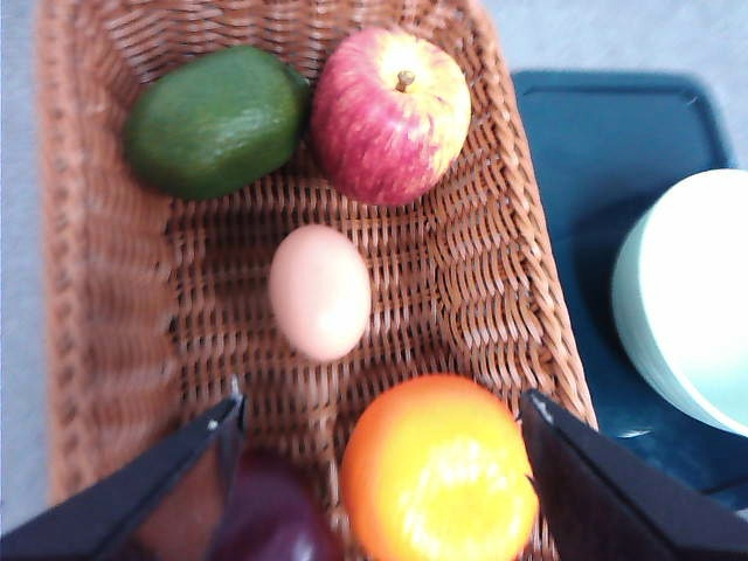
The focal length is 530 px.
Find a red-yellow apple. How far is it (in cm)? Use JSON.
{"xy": [389, 115], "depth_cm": 21.4}
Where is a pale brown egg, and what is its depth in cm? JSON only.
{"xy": [320, 290], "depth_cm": 22.1}
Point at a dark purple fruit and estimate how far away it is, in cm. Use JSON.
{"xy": [262, 520], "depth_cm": 17.5}
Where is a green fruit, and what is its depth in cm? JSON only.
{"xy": [216, 119], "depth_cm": 21.1}
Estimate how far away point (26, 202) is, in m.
0.246
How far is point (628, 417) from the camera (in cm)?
30.1
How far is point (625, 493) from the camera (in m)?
0.082
